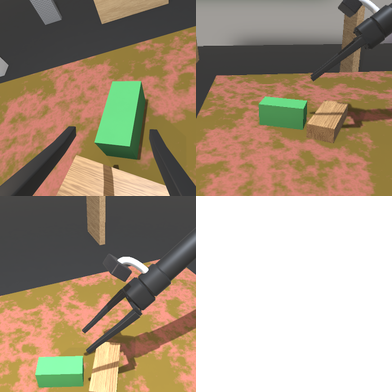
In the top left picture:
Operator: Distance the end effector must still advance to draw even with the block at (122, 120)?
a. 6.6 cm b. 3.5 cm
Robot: a
